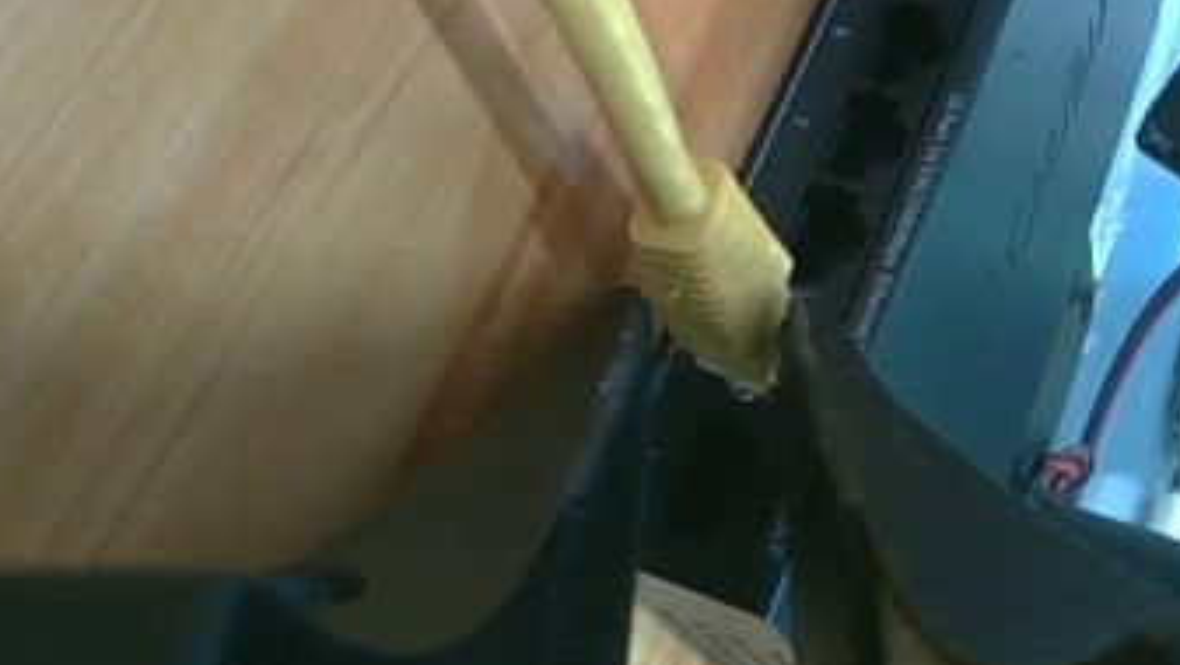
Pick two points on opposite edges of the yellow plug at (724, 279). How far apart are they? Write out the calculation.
Real size ≈ 1.5 cm
Edge pixels: (666, 321), (778, 243)
Size in the image = √((778 - 666)² + (321 - 243)²) = 136 px
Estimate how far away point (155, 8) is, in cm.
8.6
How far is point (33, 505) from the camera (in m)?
0.086
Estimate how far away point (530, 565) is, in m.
0.078
